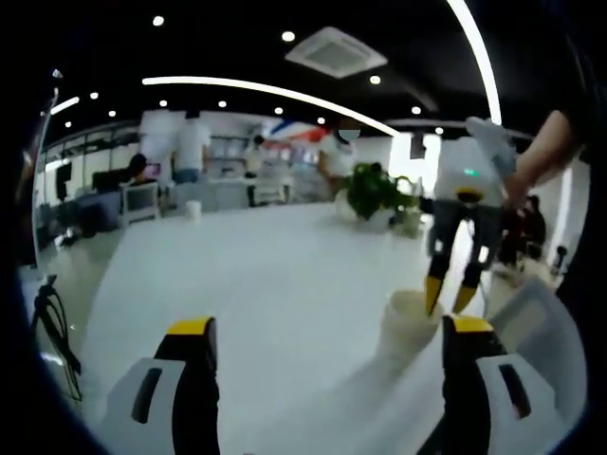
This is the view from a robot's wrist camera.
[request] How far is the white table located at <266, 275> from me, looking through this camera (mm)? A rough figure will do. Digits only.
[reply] 463
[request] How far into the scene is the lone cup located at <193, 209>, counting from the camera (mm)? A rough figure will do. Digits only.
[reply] 795
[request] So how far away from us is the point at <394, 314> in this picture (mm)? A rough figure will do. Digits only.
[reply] 204
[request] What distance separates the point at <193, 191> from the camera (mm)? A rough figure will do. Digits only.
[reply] 951
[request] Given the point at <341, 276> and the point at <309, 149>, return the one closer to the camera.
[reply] point at <341, 276>
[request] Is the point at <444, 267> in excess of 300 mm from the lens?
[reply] nope
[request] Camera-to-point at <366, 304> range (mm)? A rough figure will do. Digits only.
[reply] 390
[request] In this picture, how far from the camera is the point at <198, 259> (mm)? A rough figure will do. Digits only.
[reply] 486
